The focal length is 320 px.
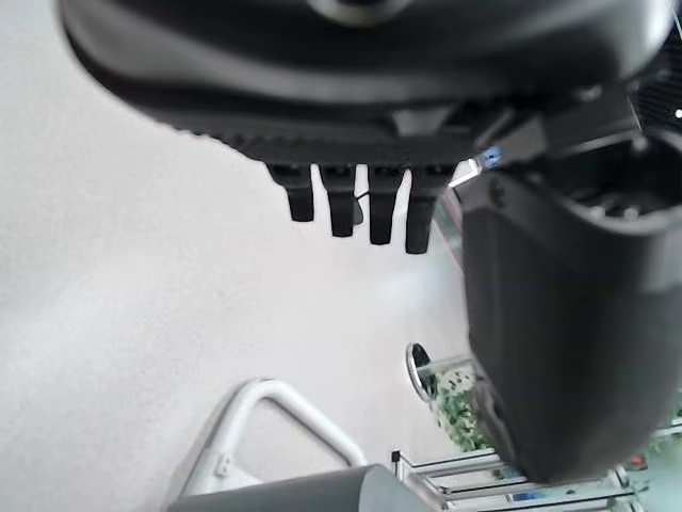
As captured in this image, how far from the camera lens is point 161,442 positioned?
21.19 inches

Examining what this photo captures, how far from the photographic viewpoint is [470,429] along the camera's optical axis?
60.03 inches

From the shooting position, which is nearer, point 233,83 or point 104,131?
point 233,83

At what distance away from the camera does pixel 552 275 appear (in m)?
0.06

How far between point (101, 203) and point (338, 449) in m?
0.78

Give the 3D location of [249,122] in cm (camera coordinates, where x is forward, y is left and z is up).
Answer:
(6.0, 1.9, 2.6)

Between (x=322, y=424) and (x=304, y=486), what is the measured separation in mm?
491

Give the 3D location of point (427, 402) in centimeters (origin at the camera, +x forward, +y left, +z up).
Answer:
(145.4, -32.1, -62.2)

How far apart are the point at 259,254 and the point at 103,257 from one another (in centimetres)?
38.7

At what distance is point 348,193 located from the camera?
18.2cm

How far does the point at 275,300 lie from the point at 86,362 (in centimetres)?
45.3

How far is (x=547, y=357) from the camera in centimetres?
6.8

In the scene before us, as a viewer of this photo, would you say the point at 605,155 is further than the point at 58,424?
No

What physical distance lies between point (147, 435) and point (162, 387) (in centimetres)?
7.7

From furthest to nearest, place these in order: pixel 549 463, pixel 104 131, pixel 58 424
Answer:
pixel 104 131
pixel 58 424
pixel 549 463

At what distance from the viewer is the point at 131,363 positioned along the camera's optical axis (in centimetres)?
54.7

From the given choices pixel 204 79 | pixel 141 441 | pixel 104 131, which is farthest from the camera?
pixel 104 131

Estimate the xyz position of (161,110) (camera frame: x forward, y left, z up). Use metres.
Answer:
(0.055, 0.033, 0.026)

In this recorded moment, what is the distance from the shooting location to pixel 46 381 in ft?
1.47

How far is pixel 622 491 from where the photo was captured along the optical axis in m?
0.79

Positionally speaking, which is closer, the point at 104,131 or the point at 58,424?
the point at 58,424

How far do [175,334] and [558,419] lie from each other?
2.275 feet

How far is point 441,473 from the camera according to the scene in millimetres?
1061
